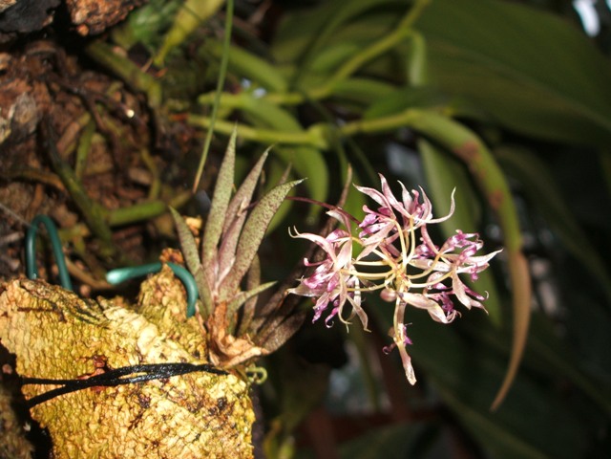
Prompt: The point at (478, 24) is less than 250 millimeters from camera, true?
Response: No.

Prompt: The long strap-shaped leaf @ (219, 205) is less than 200 millimeters from camera, true?
Response: No.

Prompt: The green wire hook @ (110, 274) is less than 100 millimeters from camera, true?
Response: No.

Prompt: The orchid flower cluster @ (392, 265) is less than 140 millimeters from camera, true?
Response: No.

Prompt: The green stem @ (263, 133) is less than 200 millimeters from camera, true?
Response: No.

Prompt: The black cable tie @ (115, 379) is less than 140 millimeters from camera, true?
Response: No.

